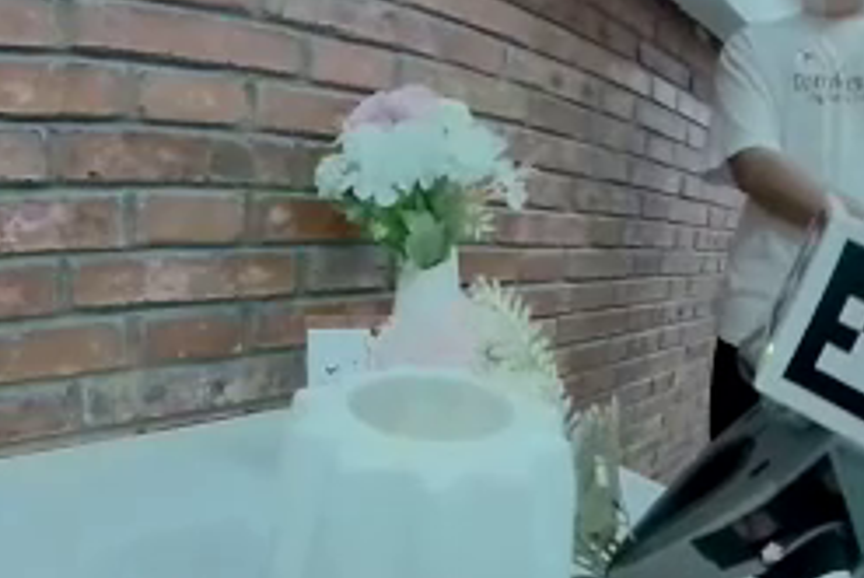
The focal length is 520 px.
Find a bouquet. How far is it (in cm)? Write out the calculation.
Pixel: (421, 173)
Endpoints: (369, 234), (474, 117)
Size in the image = sqrt((474 - 369)^2 + (234 - 117)^2) = 157 px
Real size ≈ 13.7 cm
Distance from the camera = focal length * real size / size in the image = 520 * 13.7 / 157 = 45.4 cm
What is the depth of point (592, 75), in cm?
79.5
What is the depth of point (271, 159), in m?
0.52
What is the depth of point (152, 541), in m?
0.35
